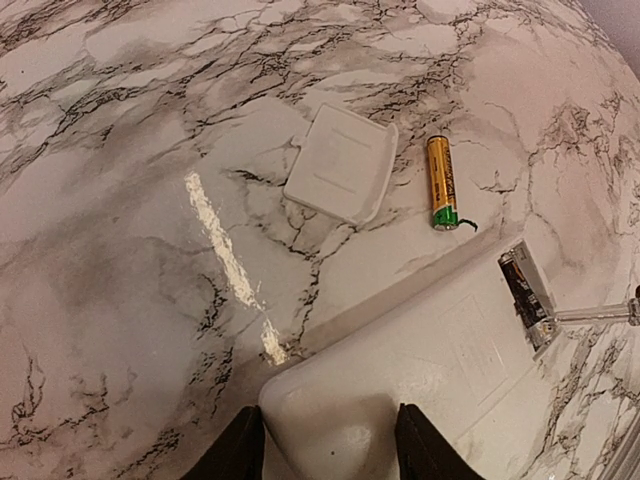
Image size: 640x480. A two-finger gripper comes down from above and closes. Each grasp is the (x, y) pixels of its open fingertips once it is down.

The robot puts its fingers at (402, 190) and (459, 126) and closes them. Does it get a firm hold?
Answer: No

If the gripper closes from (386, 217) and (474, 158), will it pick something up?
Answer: No

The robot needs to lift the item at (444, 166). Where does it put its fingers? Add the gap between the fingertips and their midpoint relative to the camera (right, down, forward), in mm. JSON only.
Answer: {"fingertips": [[427, 125], [443, 253]], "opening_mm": 62, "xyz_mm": [48, -28, 140]}

